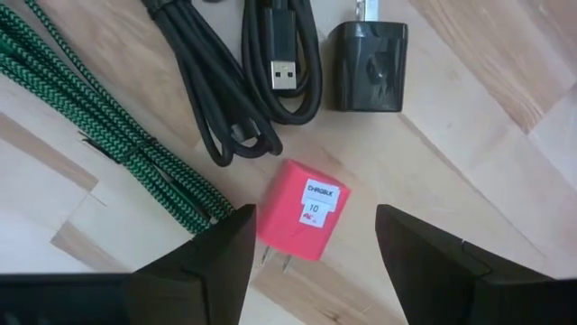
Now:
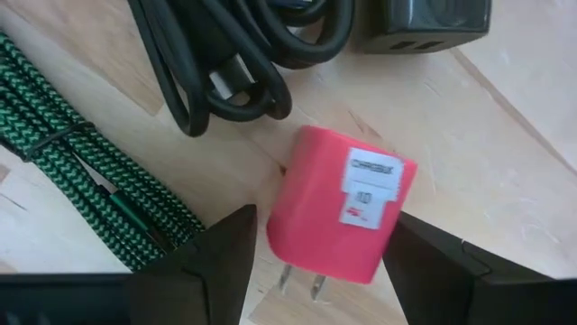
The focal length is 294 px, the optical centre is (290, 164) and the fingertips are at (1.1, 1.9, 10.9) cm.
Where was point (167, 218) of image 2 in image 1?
[209, 201]
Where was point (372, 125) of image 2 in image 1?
[337, 157]
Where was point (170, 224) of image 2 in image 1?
[211, 204]
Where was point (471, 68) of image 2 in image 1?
[406, 121]
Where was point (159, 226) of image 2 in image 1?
[203, 205]
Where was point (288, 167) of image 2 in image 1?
[274, 184]
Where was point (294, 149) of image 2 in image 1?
[282, 171]
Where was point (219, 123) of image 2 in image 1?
[238, 159]
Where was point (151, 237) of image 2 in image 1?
[197, 210]
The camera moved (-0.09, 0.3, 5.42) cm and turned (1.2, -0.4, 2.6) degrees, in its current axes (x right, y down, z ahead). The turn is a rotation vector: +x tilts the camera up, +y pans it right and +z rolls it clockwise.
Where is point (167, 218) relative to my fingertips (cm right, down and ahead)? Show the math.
Match in image 1: (209, 201)
Lens distortion: small
With the camera's turn undone = (209, 201) rotated by (-1.2, 0.4, -2.6) degrees = (213, 211)
Shift in x = 213 - 167 = 46 px
Pixels from centre = 213 - 290 = -77 px
Depth = (focal length * move right - pixels from centre * move ahead) / shift = (294 * (-0.09) - (-77) * 5.42) / 46 = (-26.46 - (-417.34)) / 46 = 390.88 / 46 = 8.5 cm
Right of the camera = (x - centre x) * depth / focal length = (167 - 290) * 8.5 / 294 = -3.6 cm
Down from the camera = (y - centre y) * depth / focal length = (218 - 164) * 8.5 / 294 = 1.6 cm
Offset = (right, down, depth) - fingertips = (-3.6, 1.6, 8.5) - (1.1, 1.9, 10.9) = (-4.7, -0.3, -2.4) cm
Between the fingers? maybe
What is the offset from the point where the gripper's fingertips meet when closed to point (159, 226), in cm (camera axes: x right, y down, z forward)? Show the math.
Match in image 1: (203, 205)
Lens distortion: small
With the camera's turn undone = (203, 205) rotated by (-1.2, 0.4, -2.6) degrees = (207, 215)
Shift in x = 207 - 159 = 48 px
Pixels from centre = 207 - 290 = -83 px
Depth = (focal length * move right - pixels from centre * move ahead) / shift = (294 * (-0.09) - (-83) * 5.42) / 48 = (-26.46 - (-449.86)) / 48 = 423.4 / 48 = 8.8 cm
Right of the camera = (x - centre x) * depth / focal length = (159 - 290) * 8.8 / 294 = -3.9 cm
Down from the camera = (y - centre y) * depth / focal length = (226 - 164) * 8.8 / 294 = 1.9 cm
Offset = (right, down, depth) - fingertips = (-3.9, 1.9, 8.8) - (1.1, 1.9, 10.9) = (-5.0, 0.0, -2.1) cm
Between the fingers? no
